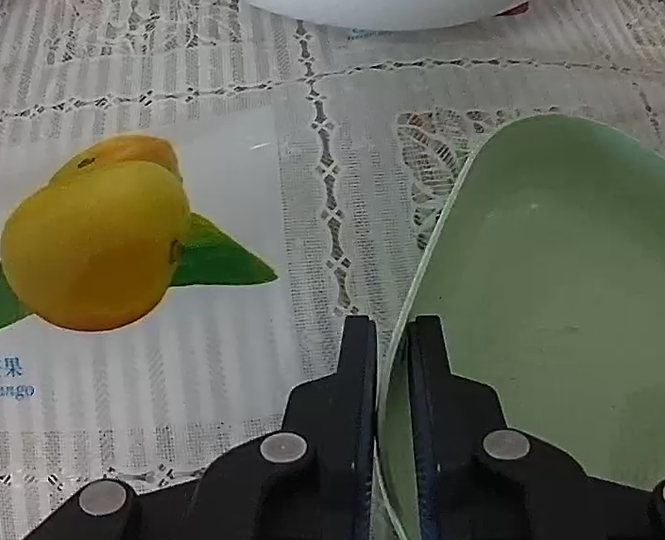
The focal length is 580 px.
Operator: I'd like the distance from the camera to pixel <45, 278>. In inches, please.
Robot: 5.8 inches
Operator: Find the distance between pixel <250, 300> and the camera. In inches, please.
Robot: 6.2 inches
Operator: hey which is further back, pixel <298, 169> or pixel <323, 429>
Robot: pixel <298, 169>
